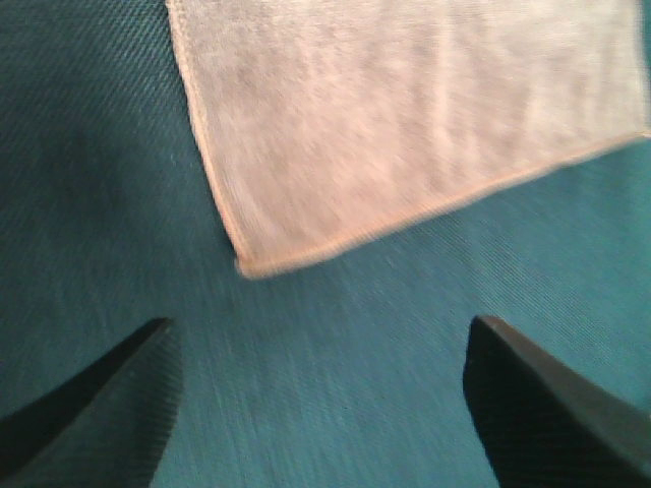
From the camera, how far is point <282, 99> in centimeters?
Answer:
20.3
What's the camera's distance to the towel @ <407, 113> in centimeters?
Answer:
23.9
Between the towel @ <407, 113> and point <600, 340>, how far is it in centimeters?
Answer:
21.0
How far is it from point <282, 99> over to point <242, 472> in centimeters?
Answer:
14.5
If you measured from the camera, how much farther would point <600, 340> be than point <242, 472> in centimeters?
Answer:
13.8
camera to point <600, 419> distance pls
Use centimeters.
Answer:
7.6
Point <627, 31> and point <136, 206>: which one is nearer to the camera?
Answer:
point <136, 206>
